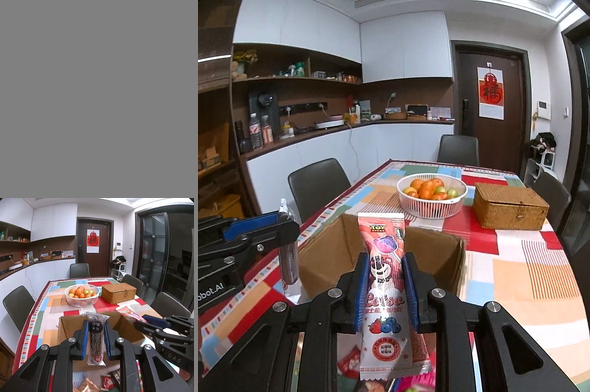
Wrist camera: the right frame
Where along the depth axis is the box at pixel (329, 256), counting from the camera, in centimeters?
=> The camera is 32.1 centimeters from the box at pixel (329, 256).
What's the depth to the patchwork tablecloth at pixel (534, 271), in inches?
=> 13.5 inches or so.
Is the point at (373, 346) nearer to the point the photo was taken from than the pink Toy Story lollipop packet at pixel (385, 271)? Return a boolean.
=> True
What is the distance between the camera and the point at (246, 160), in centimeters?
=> Around 74.4 centimeters.
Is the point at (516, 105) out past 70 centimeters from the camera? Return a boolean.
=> True
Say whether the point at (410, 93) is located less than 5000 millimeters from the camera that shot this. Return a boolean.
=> True
